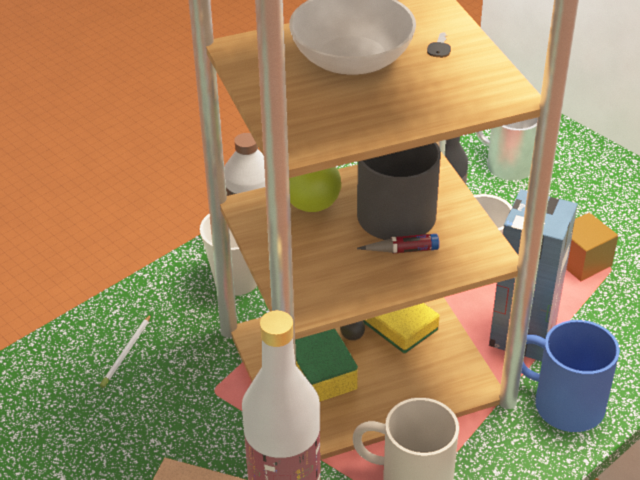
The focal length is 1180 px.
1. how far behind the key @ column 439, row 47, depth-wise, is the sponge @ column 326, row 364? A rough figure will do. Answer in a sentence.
The depth of the sponge @ column 326, row 364 exceeds that of the key @ column 439, row 47 by 0.2 meters.
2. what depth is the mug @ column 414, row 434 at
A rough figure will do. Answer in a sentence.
The mug @ column 414, row 434 sits 1.3 meters from the camera.
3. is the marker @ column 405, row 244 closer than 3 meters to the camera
yes
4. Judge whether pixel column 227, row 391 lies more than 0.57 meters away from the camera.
yes
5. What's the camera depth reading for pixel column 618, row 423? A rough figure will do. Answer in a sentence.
The estimated depth of pixel column 618, row 423 from the camera is 1.4 meters.
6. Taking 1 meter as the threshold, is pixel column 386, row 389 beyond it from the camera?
yes
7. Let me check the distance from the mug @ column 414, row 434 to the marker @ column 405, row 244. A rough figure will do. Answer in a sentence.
A string stretched from the mug @ column 414, row 434 to the marker @ column 405, row 244 would measure 0.2 meters.
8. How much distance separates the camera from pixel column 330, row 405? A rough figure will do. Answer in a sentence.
The range from the camera to pixel column 330, row 405 is 1.4 meters.
